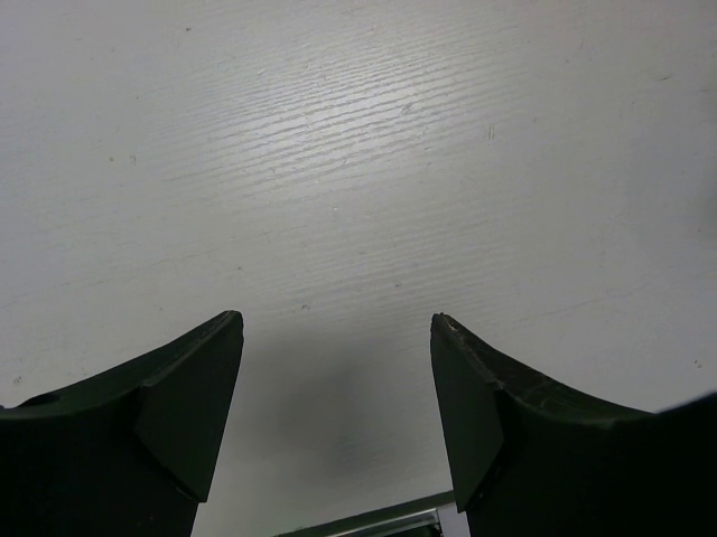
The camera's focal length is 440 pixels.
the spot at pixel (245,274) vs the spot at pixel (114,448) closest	the spot at pixel (114,448)
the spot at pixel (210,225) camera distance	244mm
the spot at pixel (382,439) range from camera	262mm
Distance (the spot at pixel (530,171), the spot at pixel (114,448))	240mm
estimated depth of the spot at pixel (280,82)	236mm
